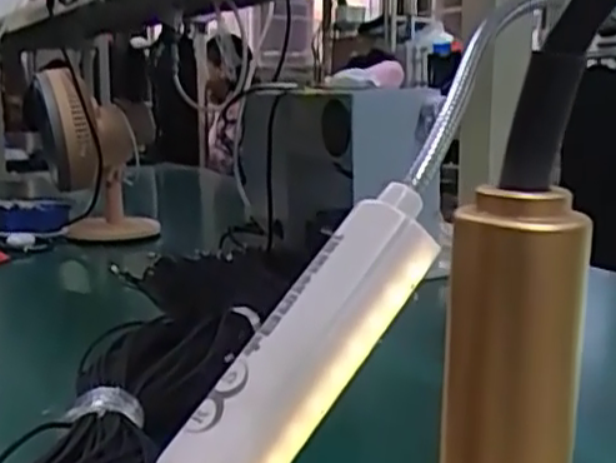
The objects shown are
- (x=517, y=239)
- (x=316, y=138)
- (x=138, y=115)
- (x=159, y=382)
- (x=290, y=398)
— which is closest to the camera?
(x=517, y=239)

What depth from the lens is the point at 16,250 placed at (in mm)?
1591

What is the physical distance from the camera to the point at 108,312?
1.612 metres

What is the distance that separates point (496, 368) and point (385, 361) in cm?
38.9

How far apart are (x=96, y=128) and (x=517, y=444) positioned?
1599 mm

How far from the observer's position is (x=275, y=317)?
0.575ft

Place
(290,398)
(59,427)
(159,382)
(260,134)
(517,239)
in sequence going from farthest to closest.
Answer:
(260,134)
(159,382)
(59,427)
(290,398)
(517,239)

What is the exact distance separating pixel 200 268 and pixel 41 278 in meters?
0.445

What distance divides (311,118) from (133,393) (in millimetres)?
753

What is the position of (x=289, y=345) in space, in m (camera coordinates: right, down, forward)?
(-0.004, 0.024, 0.171)

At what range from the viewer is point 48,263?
164.4cm

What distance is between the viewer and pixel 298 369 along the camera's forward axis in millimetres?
169

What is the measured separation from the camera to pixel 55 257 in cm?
164.5

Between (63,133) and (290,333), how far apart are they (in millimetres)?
1496

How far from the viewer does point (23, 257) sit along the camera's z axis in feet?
5.179

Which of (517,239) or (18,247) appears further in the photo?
(18,247)

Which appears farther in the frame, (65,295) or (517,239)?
(65,295)

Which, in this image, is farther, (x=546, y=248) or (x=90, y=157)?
(x=90, y=157)

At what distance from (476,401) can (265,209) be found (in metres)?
1.421

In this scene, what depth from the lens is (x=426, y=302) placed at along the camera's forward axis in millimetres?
469

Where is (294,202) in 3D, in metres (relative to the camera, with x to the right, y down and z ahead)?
(-0.024, -0.052, 1.463)

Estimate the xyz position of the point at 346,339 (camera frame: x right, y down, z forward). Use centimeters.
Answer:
(0.8, 2.2, 17.0)

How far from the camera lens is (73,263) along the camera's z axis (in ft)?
5.371
